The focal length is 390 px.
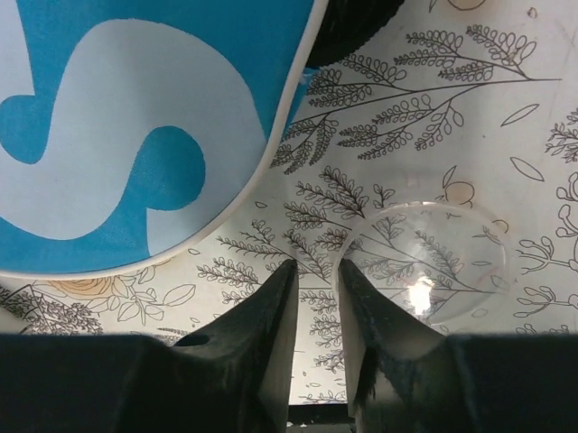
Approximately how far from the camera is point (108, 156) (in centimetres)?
12.3

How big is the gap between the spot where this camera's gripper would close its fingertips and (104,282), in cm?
9.7

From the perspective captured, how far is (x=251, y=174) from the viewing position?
11.3cm

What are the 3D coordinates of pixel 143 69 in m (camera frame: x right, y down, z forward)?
(-0.038, -0.039, 0.106)

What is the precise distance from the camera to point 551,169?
0.116m

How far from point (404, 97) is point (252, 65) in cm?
4.7

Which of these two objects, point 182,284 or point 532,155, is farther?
point 182,284

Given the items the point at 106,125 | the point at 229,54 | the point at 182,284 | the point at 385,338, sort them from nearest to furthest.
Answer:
the point at 385,338, the point at 229,54, the point at 106,125, the point at 182,284

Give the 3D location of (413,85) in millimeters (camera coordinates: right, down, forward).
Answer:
(36, -38, 112)

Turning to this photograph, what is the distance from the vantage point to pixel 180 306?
178mm

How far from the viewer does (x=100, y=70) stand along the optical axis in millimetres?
110

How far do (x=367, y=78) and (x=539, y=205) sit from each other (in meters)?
0.071

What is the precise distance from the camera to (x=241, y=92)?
10.1 centimetres

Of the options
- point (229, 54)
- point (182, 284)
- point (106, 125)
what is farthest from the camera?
point (182, 284)

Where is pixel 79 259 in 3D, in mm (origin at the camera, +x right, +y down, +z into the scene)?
(-74, 15, 143)

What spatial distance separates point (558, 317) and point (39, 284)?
225mm

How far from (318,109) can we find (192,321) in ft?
0.377

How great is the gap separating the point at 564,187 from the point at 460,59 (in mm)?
55

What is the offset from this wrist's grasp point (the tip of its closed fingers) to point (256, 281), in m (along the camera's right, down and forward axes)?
(-0.024, 0.007, 0.014)

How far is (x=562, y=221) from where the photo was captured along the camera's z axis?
0.125 m

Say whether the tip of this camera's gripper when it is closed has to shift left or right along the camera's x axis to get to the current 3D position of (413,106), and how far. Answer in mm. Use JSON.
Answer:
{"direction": "right", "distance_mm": 26}

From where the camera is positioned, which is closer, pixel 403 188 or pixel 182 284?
pixel 403 188

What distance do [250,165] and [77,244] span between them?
0.073 meters

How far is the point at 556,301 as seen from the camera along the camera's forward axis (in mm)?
142

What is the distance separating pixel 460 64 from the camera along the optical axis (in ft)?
0.349

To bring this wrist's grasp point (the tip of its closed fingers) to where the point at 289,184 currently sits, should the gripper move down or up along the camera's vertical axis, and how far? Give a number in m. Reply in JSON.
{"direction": "up", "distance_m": 0.031}

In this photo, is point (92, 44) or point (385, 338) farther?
point (92, 44)
